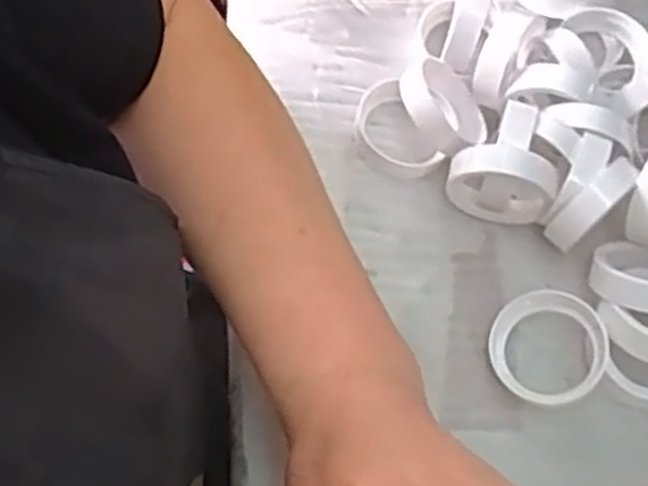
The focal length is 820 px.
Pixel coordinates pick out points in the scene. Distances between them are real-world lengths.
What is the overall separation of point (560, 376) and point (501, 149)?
0.368 feet

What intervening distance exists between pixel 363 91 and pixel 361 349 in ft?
0.62

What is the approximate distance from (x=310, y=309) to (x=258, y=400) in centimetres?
9.8

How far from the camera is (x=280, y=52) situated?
1.494 ft

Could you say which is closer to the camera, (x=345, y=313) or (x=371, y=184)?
(x=345, y=313)

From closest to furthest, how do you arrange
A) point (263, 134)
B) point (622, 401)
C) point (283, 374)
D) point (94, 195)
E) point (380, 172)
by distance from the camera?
point (94, 195)
point (283, 374)
point (263, 134)
point (622, 401)
point (380, 172)

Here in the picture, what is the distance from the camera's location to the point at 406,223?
0.42m

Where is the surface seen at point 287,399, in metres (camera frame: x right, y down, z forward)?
(-0.013, 0.055, 0.291)

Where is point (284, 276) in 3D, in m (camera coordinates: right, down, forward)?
(-0.015, 0.013, 0.310)

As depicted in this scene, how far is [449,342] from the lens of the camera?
0.40m

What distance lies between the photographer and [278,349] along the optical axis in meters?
0.30

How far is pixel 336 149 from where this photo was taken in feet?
1.41

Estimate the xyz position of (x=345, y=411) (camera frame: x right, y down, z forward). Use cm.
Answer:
(0.7, 5.6, 27.2)

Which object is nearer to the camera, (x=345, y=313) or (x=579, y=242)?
(x=345, y=313)

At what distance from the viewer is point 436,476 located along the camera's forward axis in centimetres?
23.9

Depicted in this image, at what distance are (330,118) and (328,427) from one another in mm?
213

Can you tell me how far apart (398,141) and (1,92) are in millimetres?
250

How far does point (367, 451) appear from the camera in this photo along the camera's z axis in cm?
25.1

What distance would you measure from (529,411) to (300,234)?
152mm

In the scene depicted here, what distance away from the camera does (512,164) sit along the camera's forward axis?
384 mm

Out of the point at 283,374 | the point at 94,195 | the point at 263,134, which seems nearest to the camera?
the point at 94,195

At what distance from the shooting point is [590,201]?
38.5 centimetres

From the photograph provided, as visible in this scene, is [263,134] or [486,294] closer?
[263,134]
